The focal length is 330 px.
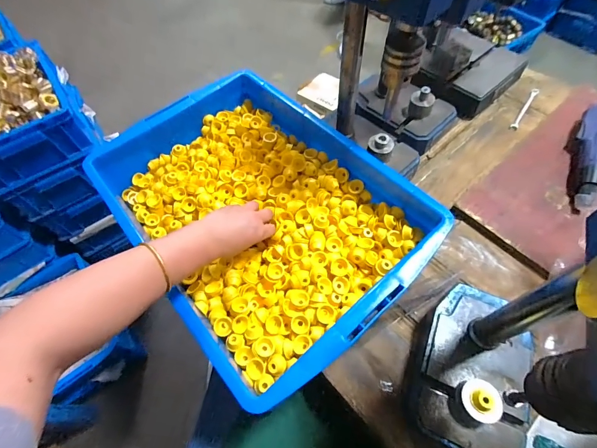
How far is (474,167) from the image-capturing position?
2.026ft

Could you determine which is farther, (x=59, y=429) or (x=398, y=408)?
(x=59, y=429)

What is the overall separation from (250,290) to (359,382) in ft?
0.636

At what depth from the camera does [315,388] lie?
1.701 ft

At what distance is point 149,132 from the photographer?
56.2 centimetres

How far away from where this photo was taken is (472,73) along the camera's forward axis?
680 millimetres

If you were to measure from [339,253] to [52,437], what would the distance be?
95.8 cm

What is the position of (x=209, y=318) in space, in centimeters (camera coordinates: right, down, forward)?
(-12.2, 12.9, 44.9)

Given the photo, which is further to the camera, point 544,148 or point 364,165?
point 544,148

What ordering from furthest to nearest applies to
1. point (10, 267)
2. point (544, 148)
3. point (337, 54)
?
point (337, 54)
point (10, 267)
point (544, 148)

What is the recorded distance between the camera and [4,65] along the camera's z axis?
730 millimetres

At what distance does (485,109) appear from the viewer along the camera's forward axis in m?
0.695

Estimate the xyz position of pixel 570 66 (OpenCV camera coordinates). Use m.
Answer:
(1.254, -0.731, 1.518)

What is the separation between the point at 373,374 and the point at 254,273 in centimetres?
21.4

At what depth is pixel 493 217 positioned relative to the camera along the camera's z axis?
1.808ft

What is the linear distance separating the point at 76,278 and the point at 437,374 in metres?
0.413

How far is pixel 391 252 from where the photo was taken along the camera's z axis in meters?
0.480

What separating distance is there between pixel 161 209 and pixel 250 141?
0.202 metres

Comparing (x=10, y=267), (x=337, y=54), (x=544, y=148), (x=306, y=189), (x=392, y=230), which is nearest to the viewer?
(x=392, y=230)

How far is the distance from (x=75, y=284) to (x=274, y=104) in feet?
1.489

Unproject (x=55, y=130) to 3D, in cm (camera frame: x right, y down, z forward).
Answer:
(-55.4, -21.4, 71.2)

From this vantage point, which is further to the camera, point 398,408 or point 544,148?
point 544,148

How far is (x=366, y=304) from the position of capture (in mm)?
395
